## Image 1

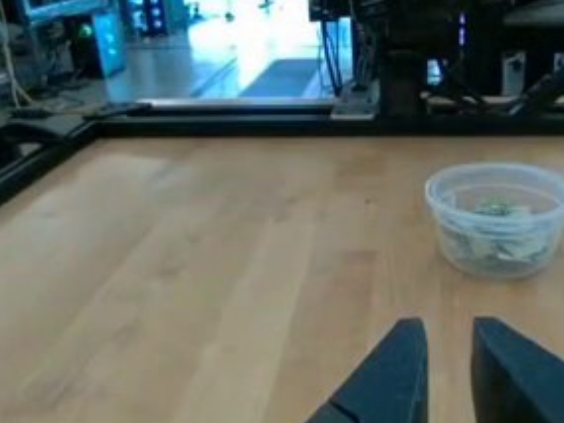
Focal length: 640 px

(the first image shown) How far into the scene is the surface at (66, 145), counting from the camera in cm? 73.4 centimetres
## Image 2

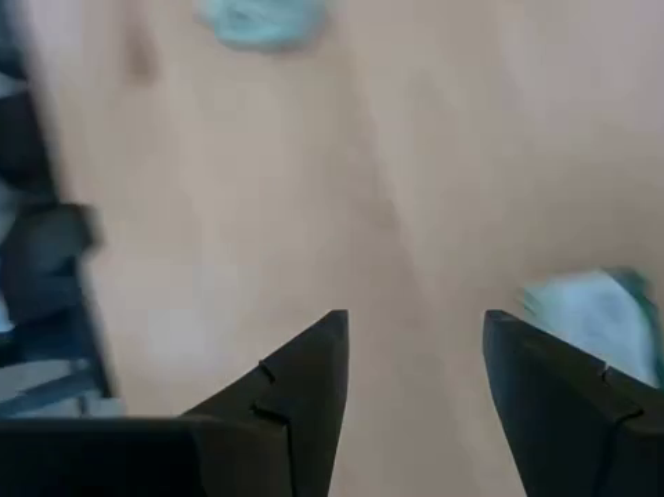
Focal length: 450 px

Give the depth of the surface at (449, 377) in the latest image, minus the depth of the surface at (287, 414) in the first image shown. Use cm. -15.8 centimetres
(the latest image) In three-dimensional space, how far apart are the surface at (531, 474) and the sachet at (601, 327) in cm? 7.2 centimetres
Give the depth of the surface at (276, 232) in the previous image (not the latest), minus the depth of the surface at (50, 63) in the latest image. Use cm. 23.0 centimetres
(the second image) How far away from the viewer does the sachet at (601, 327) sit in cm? 13.1 centimetres
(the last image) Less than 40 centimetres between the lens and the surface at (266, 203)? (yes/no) Yes
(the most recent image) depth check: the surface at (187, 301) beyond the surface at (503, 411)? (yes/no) Yes
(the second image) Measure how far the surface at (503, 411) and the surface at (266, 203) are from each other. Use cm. 14.4 centimetres
